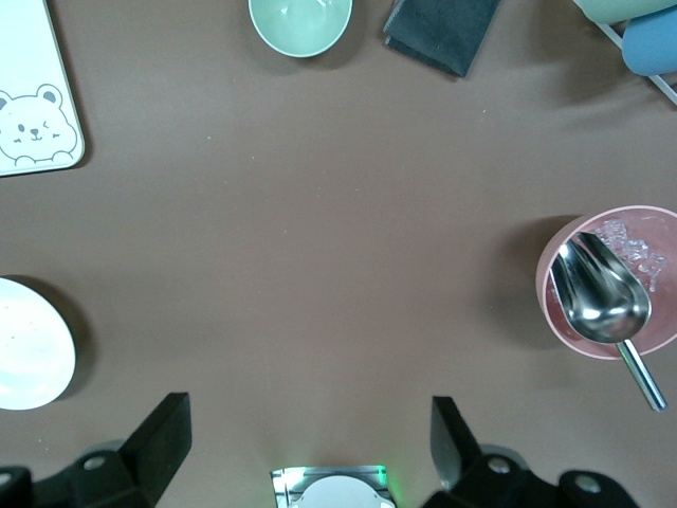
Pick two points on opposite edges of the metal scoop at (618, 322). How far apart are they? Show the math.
Real span ≈ 8.5 cm
Edges: (598, 342), (648, 294)
Span in pixels = sqrt((648 - 598)^2 + (342 - 294)^2) = 69 px
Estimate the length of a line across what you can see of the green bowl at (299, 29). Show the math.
Real span ≈ 11.0 cm
Edges: (255, 28), (345, 28)
Span in pixels = 345 - 255 = 90 px
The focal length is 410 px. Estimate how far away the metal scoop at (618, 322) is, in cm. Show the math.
Depth = focal length * real span / span in pixels = 410 * 8.5 / 69 = 50.5 cm
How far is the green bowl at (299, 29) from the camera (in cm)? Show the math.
Depth = focal length * real span / span in pixels = 410 * 11.0 / 90 = 50.1 cm
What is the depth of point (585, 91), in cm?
53.3
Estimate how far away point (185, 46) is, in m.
0.538
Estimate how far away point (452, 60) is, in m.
0.516
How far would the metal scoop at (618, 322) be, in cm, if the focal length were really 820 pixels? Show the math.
Depth = focal length * real span / span in pixels = 820 * 8.5 / 69 = 101.0 cm
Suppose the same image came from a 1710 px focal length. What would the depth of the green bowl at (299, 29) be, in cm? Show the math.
Depth = focal length * real span / span in pixels = 1710 * 11.0 / 90 = 209.0 cm
